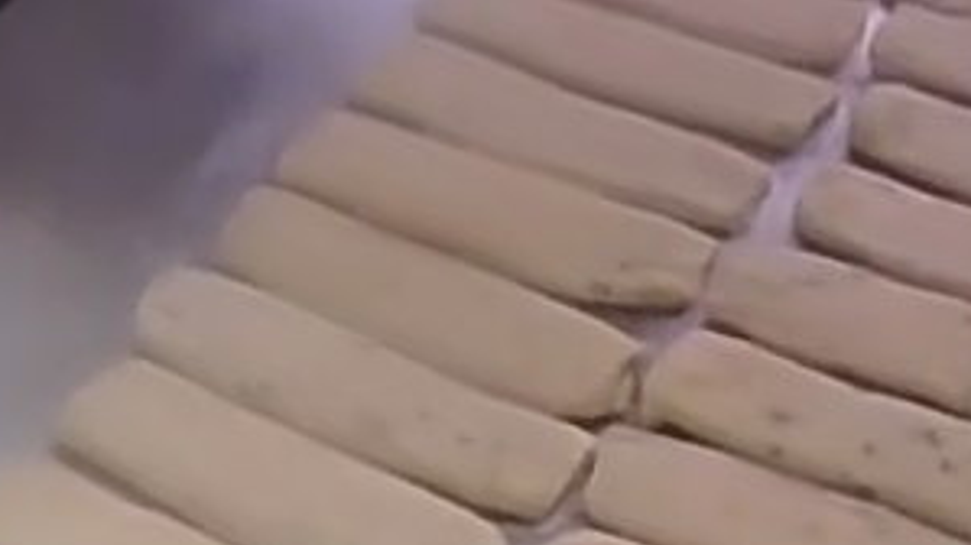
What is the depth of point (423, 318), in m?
0.812
